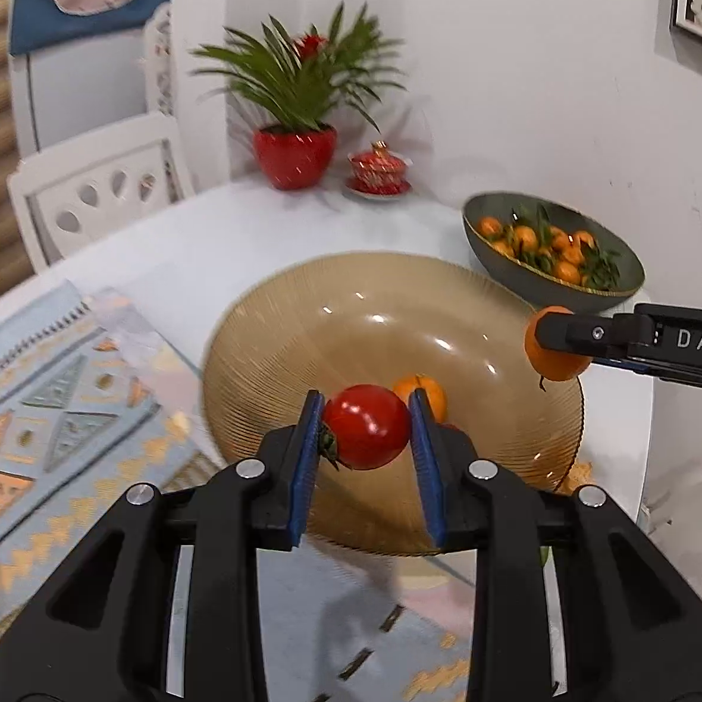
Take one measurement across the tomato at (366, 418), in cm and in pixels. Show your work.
Real size ≈ 2.7 cm
Edges: (362, 469), (370, 384)
Size in the image = √((370 - 362)² + (469 - 384)²) = 85 px
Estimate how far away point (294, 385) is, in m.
0.293
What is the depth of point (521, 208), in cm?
44.0
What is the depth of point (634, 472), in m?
0.242
